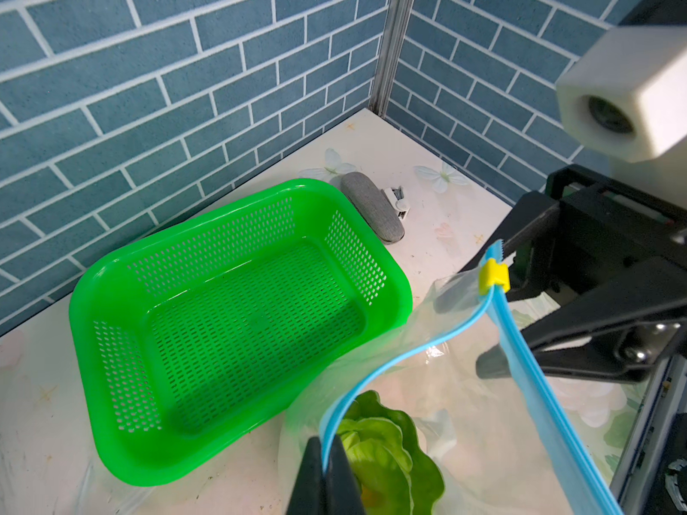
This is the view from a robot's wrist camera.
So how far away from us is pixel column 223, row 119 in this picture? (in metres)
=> 0.453 metres
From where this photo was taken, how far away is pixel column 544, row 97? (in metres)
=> 0.533 metres
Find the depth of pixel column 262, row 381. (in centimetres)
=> 37.8 centimetres
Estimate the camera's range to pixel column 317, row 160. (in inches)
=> 24.0 inches
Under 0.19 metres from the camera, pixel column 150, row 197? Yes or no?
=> no
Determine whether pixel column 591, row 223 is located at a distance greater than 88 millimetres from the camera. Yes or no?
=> yes
